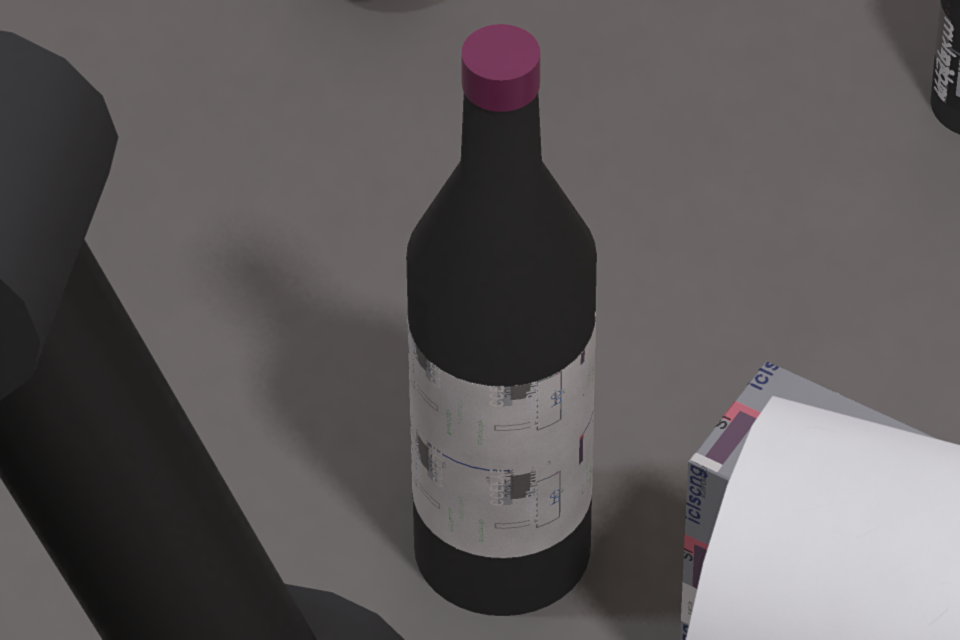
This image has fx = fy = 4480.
Query: Camera-to-bottle at (x=501, y=354) range?
(1) 0.90 m (2) 0.45 m (3) 0.23 m (4) 1.77 m
Result: 4
Query: Tell me the distance between the camera and the spot at pixel (x=479, y=575).
(1) 4.14 m (2) 1.88 m (3) 2.79 m (4) 6.14 m
Result: 2
Query: How far away does the spot at pixel (x=48, y=583) sit from the point where this was shot?
(1) 1.91 m (2) 1.13 m (3) 0.67 m
Result: 1
Query: The bottle at (x=501, y=354) from the spot at pixel (x=485, y=586), distance?
(1) 0.09 m (2) 0.15 m
Result: 2
Query: Please tell me the depth of the spot at pixel (x=584, y=388) as seen from the camera.
(1) 3.75 m (2) 1.82 m
Result: 2
Query: Would you say the spot at pixel (x=558, y=569) lies more than 3 m from where the camera is?
(1) Yes (2) No
Result: 2
